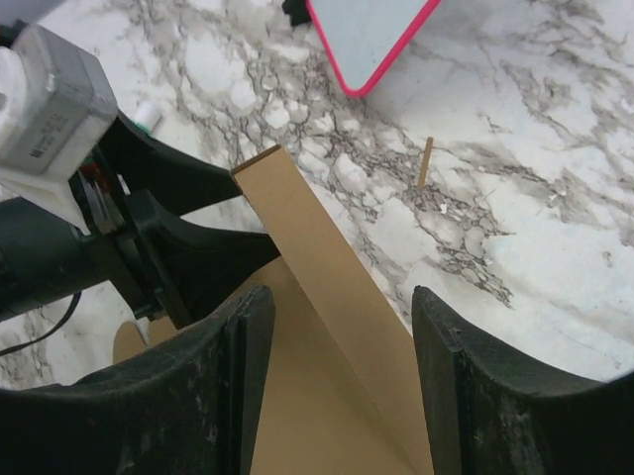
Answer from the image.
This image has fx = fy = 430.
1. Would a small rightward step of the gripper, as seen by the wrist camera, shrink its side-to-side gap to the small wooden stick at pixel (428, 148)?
yes
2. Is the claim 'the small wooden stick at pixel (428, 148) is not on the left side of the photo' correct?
yes
